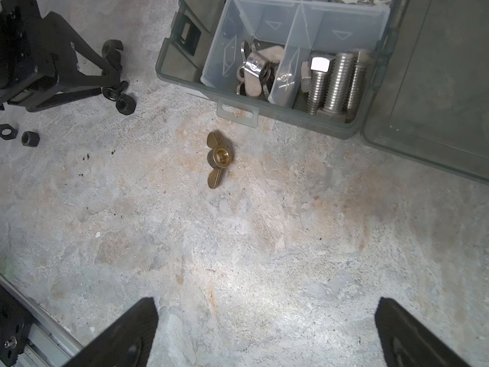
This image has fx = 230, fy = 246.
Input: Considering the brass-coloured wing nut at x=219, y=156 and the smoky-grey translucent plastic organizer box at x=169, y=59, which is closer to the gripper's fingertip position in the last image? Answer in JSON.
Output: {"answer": "brass-coloured wing nut"}
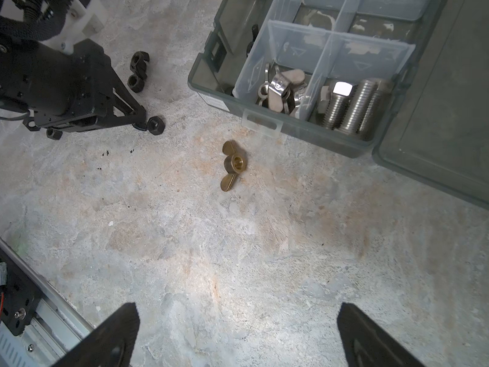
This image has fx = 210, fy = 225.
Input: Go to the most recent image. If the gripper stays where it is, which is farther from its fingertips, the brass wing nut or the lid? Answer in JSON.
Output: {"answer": "lid"}
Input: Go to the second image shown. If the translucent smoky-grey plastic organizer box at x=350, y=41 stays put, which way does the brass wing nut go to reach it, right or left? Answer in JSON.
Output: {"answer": "right"}
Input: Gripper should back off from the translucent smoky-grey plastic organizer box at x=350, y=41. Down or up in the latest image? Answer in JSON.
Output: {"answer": "down"}
